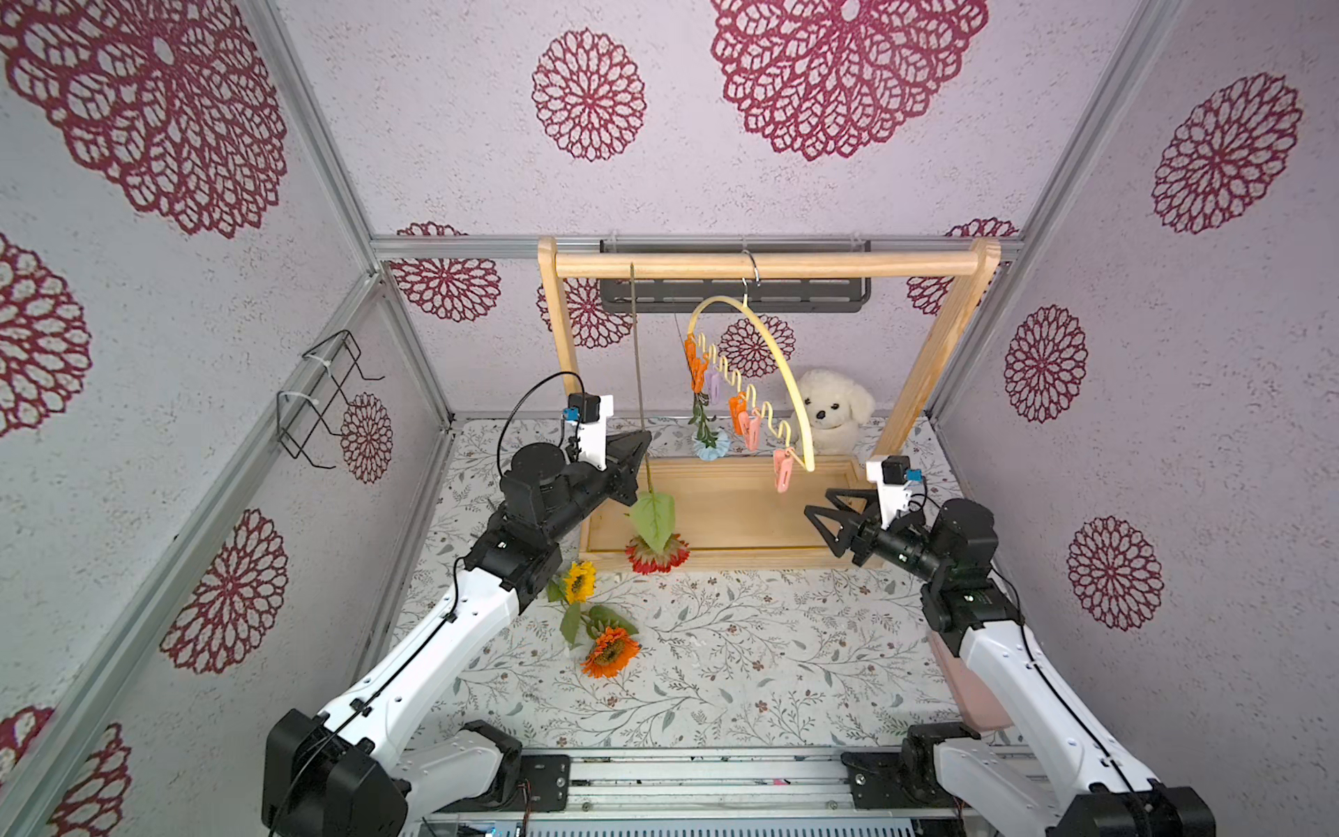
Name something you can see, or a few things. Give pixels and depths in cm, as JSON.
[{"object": "orange artificial flower", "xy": [614, 648], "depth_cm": 84.2}]
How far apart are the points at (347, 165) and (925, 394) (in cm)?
98.9
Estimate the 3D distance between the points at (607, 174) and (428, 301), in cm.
45.3
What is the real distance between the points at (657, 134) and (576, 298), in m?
0.339
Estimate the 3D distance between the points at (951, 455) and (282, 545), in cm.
133.1
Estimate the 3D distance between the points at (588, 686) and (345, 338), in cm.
69.5
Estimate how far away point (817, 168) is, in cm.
86.2
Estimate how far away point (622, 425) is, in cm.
122.1
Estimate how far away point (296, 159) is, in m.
0.786
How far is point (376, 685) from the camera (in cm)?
43.4
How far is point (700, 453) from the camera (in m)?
1.011
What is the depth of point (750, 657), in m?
0.875
